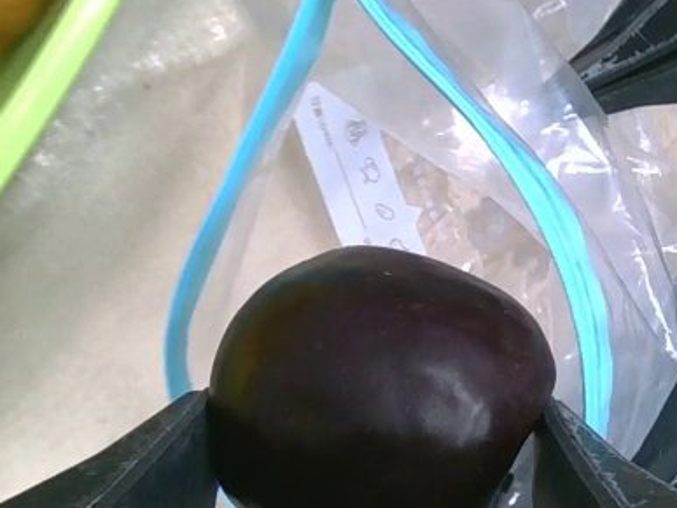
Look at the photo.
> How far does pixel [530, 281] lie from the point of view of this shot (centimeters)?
33cm
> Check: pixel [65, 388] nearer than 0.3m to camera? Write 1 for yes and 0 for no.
1
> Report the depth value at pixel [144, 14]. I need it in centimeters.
26cm
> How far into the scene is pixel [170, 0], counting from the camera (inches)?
10in
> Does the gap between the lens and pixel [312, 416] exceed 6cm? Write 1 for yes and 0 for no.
1
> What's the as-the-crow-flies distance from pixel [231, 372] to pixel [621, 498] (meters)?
0.07m
